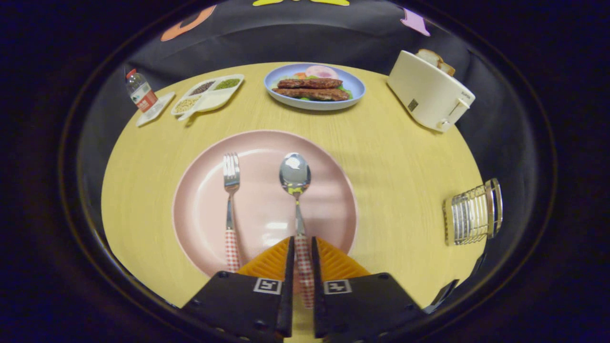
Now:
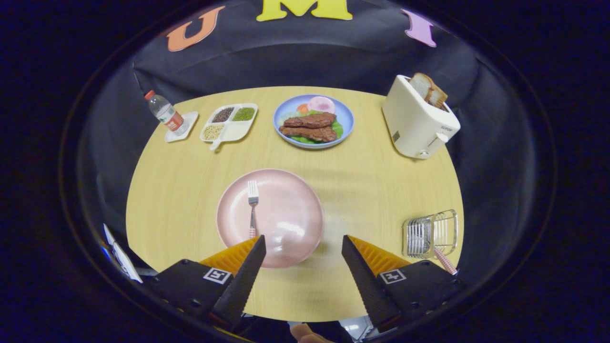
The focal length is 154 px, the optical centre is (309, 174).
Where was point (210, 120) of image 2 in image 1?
[186, 95]
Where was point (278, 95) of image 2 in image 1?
[269, 67]
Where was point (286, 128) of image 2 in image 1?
[281, 89]
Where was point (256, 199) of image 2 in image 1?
[236, 178]
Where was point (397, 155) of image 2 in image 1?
[416, 126]
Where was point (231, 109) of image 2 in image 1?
[213, 82]
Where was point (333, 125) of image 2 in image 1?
[340, 88]
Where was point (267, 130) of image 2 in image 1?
[256, 97]
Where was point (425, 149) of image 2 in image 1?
[446, 118]
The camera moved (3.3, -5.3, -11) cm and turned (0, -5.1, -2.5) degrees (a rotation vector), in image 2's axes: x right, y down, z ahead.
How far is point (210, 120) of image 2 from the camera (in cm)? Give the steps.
Match in image 1: (186, 95)
Lens distortion: too large to triangulate
Estimated depth ≈ 37.1 cm
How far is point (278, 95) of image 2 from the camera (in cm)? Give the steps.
Match in image 1: (269, 67)
Lens distortion: too large to triangulate
Estimated depth ≈ 45.2 cm
